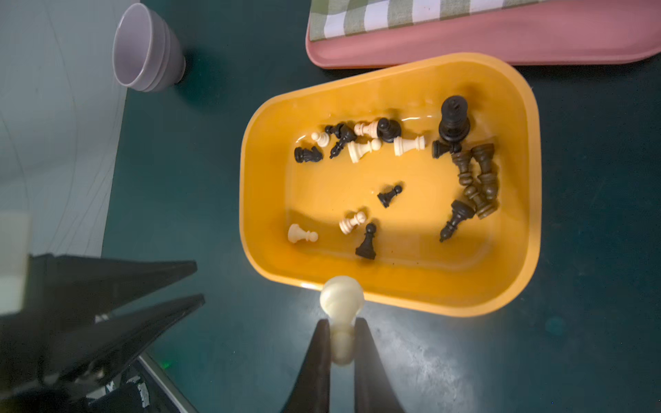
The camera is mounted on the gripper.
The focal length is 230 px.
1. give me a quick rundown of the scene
A dark green-blue table holds an orange-yellow bin with loose black, brown and cream chess pieces in it. A pink tray with a checkered cloth and some pale cups sit near the top of the view. Dark gripper fingers come in from the edges, with a cream piece at the bottom.
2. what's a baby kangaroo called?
a joey
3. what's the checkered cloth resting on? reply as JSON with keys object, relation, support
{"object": "checkered cloth", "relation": "on", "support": "pink tray"}
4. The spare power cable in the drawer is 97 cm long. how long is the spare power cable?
The spare power cable is 97 cm long.
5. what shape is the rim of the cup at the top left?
round
6. Looking at this photo, would you say pixel (x=607, y=308) is nearer to the camera than the yellow-orange storage box located at (x=314, y=193)?
Yes
7. How far does the yellow-orange storage box located at (x=314, y=193) sit from pixel (x=496, y=49)? Report lengths in centimeters.
21.1 centimeters
